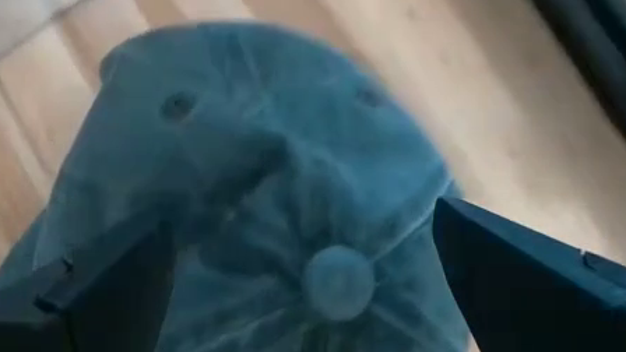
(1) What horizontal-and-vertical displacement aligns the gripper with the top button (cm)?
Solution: right: 0.5, then down: 1.6
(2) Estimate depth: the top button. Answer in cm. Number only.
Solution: 11.2
